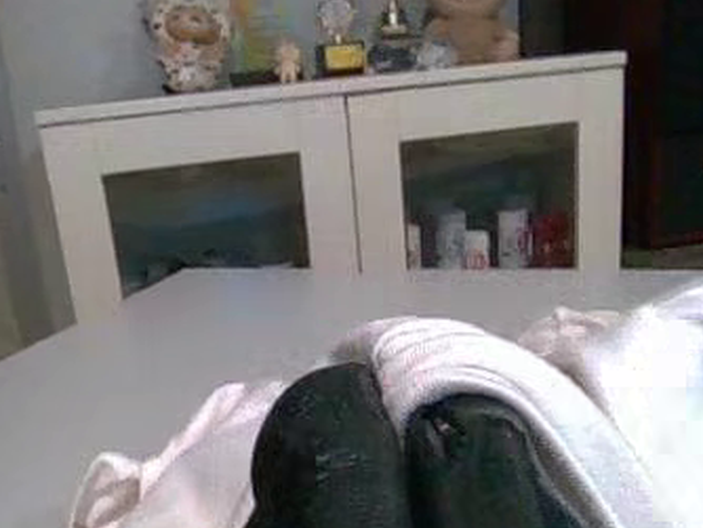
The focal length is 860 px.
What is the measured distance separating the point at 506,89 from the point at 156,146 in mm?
444

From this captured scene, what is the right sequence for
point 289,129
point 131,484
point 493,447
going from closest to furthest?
point 493,447 → point 131,484 → point 289,129

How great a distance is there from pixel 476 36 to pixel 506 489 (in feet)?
4.54

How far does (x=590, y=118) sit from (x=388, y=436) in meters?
1.13

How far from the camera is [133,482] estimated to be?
335mm

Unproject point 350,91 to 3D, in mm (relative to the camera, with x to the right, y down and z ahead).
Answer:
(-2, -210, 1081)

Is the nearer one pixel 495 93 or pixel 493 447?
pixel 493 447

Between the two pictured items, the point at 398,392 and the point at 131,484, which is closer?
the point at 398,392

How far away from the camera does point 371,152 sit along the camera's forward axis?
109.5cm

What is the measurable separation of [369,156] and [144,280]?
1.071 ft

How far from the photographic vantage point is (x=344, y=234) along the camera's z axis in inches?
43.66

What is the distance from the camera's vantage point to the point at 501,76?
111.3 centimetres

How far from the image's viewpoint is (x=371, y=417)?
0.257 feet

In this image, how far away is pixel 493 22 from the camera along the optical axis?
139.5 cm

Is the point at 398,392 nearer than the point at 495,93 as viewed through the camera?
Yes

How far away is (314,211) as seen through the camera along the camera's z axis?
109.6 centimetres

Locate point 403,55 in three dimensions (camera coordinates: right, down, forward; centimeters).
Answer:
(6.5, -26.3, 112.3)

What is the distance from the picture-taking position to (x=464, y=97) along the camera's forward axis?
3.631 ft

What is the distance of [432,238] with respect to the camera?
1188 millimetres

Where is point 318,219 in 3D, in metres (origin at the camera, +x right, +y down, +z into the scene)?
(-0.042, -0.054, 1.099)

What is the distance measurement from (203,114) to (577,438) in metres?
1.00

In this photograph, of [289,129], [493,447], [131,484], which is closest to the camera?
[493,447]

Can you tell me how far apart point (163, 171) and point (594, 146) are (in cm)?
56.1
